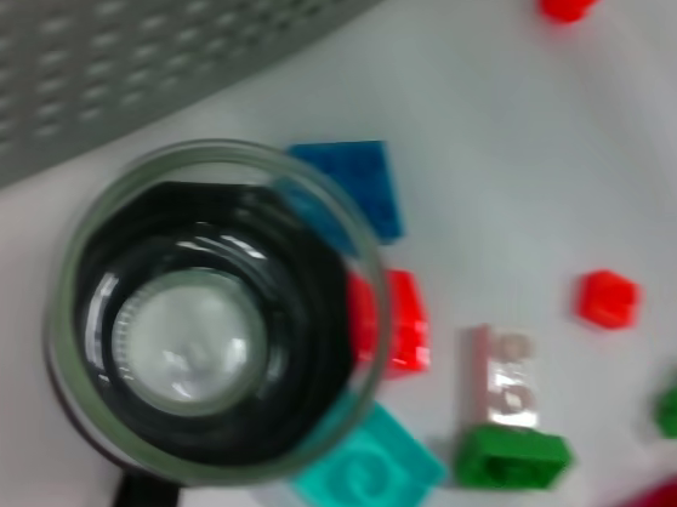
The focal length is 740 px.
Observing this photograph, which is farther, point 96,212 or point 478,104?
point 478,104

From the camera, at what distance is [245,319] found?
0.202 metres

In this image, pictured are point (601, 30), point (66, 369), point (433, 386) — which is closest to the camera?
point (66, 369)

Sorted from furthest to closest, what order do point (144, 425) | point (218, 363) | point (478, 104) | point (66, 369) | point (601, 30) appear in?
point (601, 30)
point (478, 104)
point (218, 363)
point (144, 425)
point (66, 369)

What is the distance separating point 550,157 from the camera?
265 mm

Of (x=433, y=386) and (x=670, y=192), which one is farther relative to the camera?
(x=670, y=192)

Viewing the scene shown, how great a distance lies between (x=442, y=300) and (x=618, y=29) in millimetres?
142

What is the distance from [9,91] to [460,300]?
0.484ft

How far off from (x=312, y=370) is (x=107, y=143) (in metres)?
0.079

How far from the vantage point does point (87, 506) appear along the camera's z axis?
0.179 meters

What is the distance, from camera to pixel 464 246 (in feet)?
0.792

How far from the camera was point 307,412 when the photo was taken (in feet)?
0.591

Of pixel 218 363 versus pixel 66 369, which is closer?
pixel 66 369

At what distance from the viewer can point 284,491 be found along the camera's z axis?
19.9cm

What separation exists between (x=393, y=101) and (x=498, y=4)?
0.063m

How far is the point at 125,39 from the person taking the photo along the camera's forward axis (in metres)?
0.142

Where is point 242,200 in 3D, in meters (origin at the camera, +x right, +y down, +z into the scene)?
(-0.024, -0.013, 0.182)

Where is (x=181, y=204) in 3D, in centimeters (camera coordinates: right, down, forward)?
(-3.7, -1.2, 17.6)

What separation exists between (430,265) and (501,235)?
0.099 ft

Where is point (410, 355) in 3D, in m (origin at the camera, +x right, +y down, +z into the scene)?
(0.020, 0.029, 0.207)

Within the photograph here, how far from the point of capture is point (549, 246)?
25.5 centimetres

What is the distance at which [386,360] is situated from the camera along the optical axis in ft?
0.569

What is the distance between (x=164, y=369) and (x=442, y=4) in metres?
0.160
